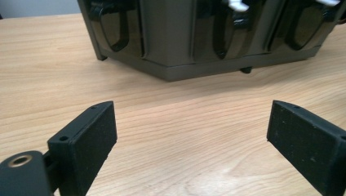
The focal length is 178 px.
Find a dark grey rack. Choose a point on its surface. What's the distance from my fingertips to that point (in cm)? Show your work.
Where the fingertips would meet: pixel (187, 109), depth ≈ 11.4 cm
Dark grey rack: pixel (175, 49), depth ≈ 23.7 cm
Ahead = object depth − fingertip depth = 23.7 − 11.4 = 12.3 cm
Right of the fingertips ≈ -0.6 cm
Down from the fingertips ≈ -7.3 cm
Distance = √(ahead² + right² + down²) = √(12.3² + (-0.6)² + (-7.3)²) = 14.3 cm
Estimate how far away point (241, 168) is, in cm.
17.4
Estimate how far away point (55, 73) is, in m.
0.287
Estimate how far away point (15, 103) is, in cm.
23.4
